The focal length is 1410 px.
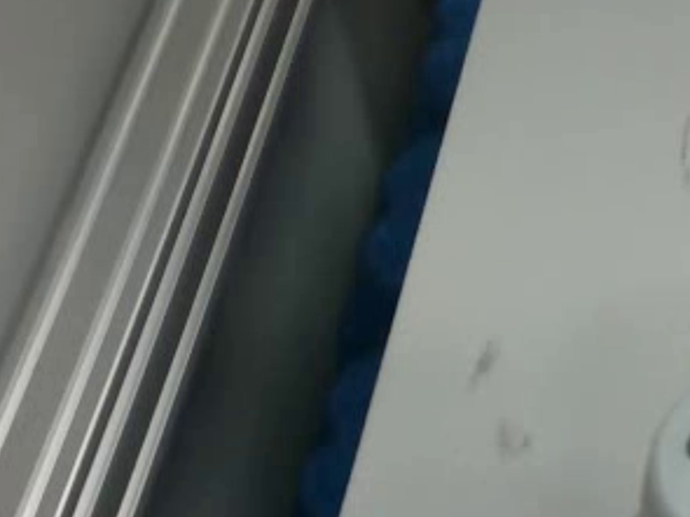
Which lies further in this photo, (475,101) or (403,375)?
(475,101)

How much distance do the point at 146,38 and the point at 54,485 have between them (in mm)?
263

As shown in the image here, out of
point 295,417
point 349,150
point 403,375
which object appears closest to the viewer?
point 403,375

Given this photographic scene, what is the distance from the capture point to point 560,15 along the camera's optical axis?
63.3cm

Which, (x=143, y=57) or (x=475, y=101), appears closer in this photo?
(x=475, y=101)

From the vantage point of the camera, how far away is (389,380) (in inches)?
21.40

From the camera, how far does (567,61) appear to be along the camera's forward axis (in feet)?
2.017

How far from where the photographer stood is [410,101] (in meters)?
1.165

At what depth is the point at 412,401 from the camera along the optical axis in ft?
1.753

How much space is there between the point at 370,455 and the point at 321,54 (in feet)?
1.728

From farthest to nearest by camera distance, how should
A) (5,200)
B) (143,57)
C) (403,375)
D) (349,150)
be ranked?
1. (349,150)
2. (143,57)
3. (5,200)
4. (403,375)

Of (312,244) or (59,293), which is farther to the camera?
(312,244)

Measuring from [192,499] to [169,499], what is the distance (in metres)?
0.030

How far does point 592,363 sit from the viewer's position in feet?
1.703

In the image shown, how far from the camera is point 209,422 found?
0.849 metres

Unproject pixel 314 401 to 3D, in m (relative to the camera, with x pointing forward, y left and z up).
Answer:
(0.998, 0.022, -0.101)

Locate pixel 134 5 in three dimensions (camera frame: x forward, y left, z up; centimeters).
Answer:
(78.3, 11.0, 13.3)

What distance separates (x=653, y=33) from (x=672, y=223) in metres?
0.104

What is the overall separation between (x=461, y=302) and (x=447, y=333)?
1.5 cm

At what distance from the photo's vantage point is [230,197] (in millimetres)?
739

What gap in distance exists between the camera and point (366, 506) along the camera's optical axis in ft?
1.684

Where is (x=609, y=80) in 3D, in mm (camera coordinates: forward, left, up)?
(601, -112, 76)

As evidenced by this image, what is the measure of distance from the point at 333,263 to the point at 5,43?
387 millimetres
